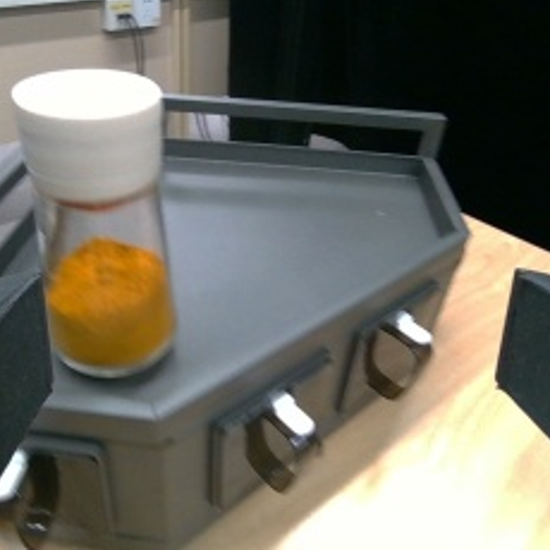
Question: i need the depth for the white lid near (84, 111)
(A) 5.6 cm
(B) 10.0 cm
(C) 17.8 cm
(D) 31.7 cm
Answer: C

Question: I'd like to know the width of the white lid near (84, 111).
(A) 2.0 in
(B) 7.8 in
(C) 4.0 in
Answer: A

